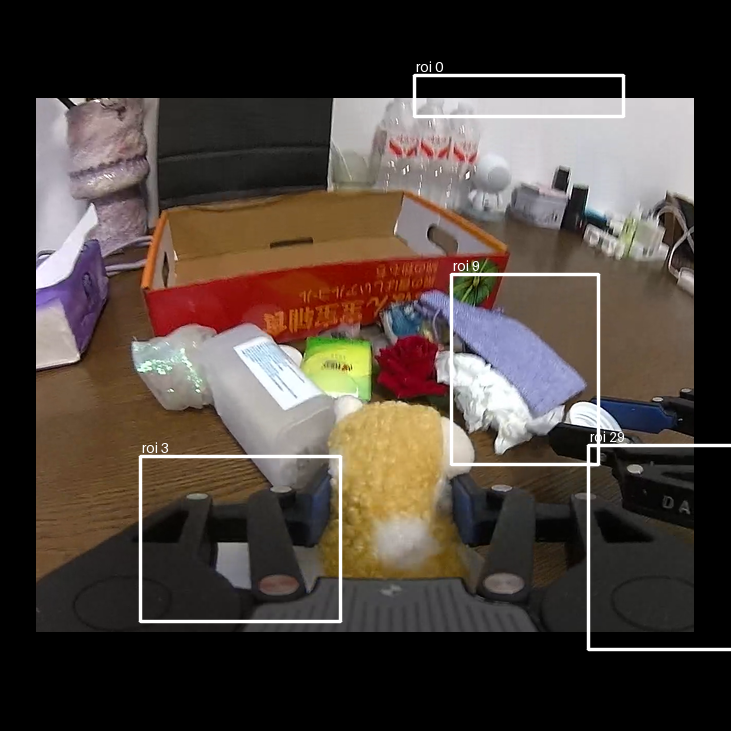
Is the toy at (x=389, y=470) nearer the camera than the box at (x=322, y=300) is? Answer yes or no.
Yes.

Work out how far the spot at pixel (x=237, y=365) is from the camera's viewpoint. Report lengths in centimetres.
About 19.4 cm from the camera.

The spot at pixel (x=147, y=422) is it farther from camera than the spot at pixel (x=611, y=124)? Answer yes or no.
No.

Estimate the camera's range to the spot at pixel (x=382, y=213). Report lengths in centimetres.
The camera is 50.6 cm from the spot at pixel (x=382, y=213).

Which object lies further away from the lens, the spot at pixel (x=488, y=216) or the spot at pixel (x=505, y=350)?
It would be the spot at pixel (x=488, y=216).

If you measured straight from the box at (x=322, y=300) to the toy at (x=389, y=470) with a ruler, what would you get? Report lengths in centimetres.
Straight line: 19.7 cm.

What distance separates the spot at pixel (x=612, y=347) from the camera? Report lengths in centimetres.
The spot at pixel (x=612, y=347) sits about 36.1 cm away.

